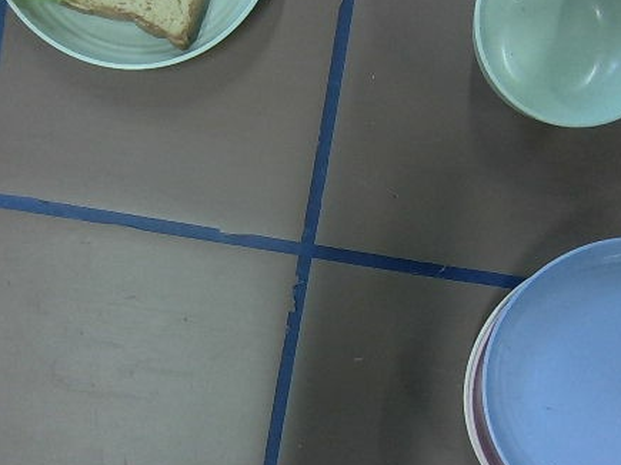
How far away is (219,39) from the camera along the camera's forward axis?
0.458 meters

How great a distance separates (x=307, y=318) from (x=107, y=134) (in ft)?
0.648

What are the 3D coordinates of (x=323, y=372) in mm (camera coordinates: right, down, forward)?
(10, 105, 490)

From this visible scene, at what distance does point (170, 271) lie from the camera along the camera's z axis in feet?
1.584

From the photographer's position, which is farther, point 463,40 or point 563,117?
point 463,40

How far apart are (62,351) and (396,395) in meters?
0.250

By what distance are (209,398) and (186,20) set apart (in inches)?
10.60

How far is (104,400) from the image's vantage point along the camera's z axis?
484 millimetres

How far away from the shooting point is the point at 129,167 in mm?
480

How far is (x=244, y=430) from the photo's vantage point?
1.604 ft

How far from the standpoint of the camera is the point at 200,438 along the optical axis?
1.600 feet

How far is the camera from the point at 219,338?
48.6 centimetres

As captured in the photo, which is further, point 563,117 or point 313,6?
point 313,6

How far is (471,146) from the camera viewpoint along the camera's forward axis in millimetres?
489

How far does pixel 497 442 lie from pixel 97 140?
0.360 meters

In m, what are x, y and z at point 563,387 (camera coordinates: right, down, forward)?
(0.187, 0.115, 0.489)

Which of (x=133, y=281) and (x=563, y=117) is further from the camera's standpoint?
(x=133, y=281)

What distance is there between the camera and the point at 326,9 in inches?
18.97

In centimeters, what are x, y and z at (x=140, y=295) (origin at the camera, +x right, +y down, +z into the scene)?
(-12.5, 4.7, 48.2)

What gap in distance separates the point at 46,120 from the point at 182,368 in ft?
0.673

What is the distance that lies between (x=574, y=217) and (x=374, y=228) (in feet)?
0.487
